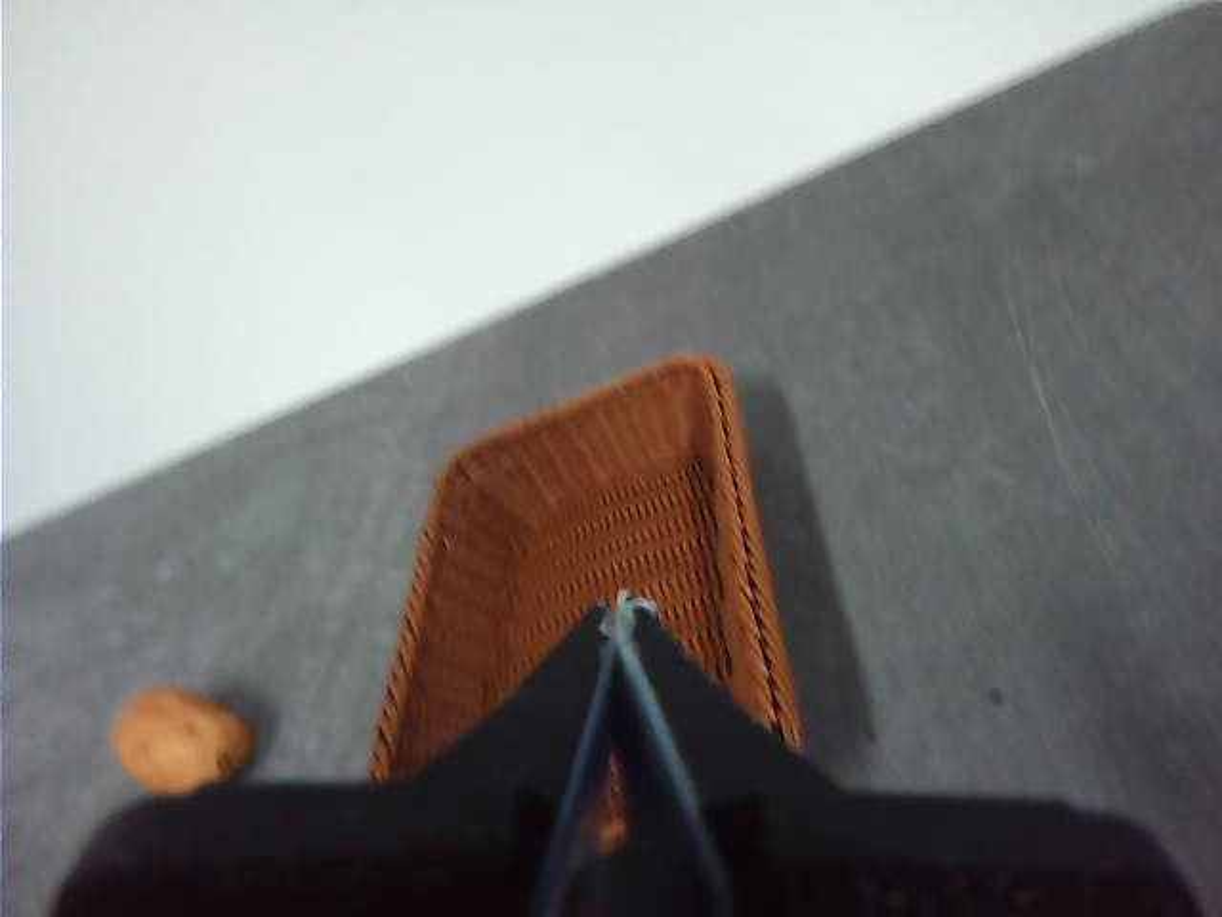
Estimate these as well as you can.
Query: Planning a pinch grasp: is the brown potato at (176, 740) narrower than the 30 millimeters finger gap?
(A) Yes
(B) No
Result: (B) No
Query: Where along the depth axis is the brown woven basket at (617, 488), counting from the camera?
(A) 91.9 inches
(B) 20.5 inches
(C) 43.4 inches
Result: (B) 20.5 inches
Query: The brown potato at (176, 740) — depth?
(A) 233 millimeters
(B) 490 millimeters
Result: (B) 490 millimeters
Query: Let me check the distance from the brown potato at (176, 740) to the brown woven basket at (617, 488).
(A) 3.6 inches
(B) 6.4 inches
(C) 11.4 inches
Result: (C) 11.4 inches
